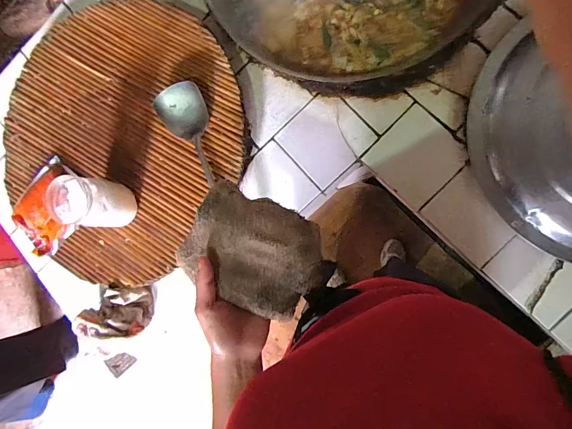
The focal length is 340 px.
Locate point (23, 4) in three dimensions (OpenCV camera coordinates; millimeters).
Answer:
(-1273, -1026, 1770)

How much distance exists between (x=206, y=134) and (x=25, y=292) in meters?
1.807

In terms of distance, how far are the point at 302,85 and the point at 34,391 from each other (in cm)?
167.4

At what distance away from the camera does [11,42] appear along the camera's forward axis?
188.1cm

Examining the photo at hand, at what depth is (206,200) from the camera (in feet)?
1.330

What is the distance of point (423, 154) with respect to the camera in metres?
0.620

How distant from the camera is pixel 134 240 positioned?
2.291 feet

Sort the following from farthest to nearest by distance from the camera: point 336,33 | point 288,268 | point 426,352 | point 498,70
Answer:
point 336,33 > point 498,70 > point 288,268 > point 426,352

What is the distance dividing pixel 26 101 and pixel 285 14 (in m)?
0.579

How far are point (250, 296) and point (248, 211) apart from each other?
0.098m

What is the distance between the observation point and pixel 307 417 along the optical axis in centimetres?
27.3

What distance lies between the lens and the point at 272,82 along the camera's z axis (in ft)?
2.262

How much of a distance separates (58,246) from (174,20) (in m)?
0.503

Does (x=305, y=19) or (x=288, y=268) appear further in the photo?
(x=305, y=19)

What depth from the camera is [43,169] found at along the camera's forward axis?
0.731m

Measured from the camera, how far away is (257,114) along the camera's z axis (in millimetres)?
694

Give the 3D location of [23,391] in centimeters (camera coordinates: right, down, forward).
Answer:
(-100.3, 68.2, 139.4)

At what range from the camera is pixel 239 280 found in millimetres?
394

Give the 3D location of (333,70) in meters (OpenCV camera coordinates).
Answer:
(0.102, -0.302, 0.702)

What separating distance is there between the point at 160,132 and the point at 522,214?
690mm

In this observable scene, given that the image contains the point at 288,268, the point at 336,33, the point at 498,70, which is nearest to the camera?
the point at 288,268

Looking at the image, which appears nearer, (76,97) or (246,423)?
(246,423)

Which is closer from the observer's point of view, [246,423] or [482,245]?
[246,423]
